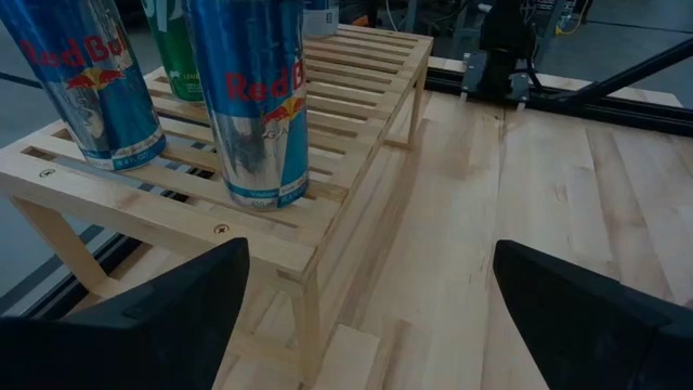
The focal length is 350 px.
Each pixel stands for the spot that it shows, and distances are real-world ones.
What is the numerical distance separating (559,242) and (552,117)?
326 mm

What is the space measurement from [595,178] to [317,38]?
44.7cm

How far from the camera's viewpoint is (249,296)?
1.178 ft

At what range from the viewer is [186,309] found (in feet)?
0.231

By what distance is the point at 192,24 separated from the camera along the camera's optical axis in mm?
147

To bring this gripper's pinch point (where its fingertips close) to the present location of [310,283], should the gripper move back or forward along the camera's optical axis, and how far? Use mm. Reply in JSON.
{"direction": "forward", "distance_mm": 89}

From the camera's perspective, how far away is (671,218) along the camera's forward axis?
459mm

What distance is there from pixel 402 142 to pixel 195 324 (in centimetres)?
51.5

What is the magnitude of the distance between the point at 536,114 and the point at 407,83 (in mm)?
426

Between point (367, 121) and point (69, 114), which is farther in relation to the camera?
point (367, 121)

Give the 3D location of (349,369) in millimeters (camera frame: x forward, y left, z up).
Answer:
(308, 0, -151)

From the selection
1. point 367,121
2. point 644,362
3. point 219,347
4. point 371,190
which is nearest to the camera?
point 644,362

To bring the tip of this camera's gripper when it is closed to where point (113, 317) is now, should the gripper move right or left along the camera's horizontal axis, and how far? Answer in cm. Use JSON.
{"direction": "left", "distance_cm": 5.0}

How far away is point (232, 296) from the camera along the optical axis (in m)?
0.093

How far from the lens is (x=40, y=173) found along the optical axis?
0.767ft

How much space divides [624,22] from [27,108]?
5616mm

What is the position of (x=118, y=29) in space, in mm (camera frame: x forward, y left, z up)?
(197, 131, 96)

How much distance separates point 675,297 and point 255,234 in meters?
0.443

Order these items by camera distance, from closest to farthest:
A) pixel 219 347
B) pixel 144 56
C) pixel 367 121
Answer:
pixel 219 347 → pixel 367 121 → pixel 144 56

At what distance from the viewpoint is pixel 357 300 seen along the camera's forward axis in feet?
1.178

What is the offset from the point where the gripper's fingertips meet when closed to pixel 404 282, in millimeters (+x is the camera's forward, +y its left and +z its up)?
(267, -49, -70)

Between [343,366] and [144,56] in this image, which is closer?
[343,366]

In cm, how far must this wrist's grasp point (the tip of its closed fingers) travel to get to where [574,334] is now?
5.3

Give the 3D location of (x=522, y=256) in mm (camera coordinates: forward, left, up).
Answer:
(94, -47, -16)

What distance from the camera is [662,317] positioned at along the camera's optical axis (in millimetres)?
62

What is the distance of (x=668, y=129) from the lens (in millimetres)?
617

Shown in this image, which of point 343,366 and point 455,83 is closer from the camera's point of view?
point 343,366
